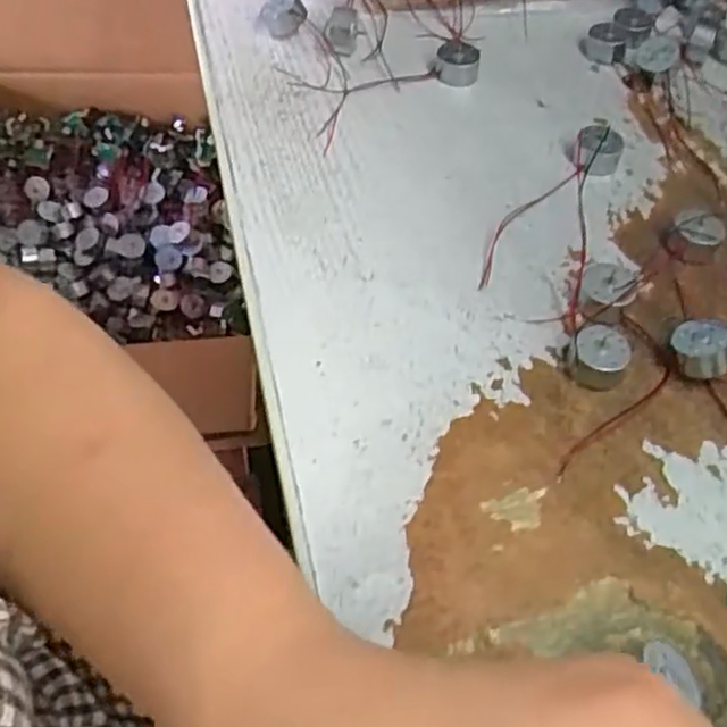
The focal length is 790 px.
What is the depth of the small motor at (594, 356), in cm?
31.7
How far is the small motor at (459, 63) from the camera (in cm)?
42.8
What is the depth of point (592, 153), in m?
0.382
